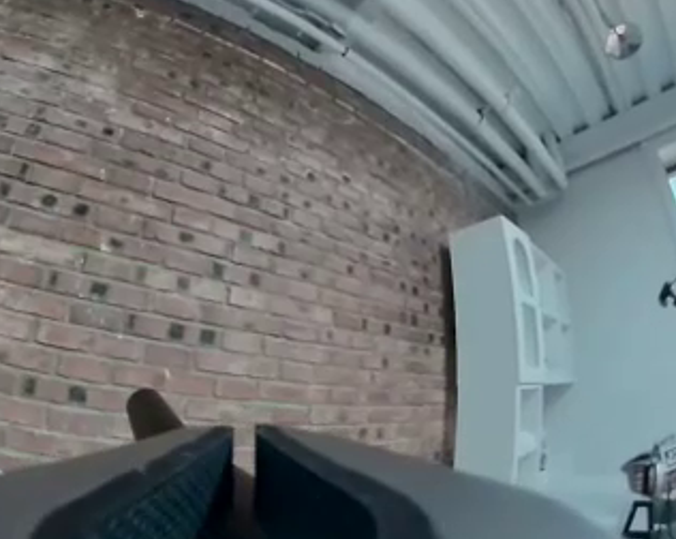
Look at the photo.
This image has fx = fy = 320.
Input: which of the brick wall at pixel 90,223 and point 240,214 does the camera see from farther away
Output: Point 240,214
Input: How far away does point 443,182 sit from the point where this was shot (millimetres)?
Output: 1799 mm
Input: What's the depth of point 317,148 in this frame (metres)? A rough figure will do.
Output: 1.16 m
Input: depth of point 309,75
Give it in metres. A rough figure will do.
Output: 1.26 m
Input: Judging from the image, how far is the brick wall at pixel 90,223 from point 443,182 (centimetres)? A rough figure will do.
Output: 171 cm
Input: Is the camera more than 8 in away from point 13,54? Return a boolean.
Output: True
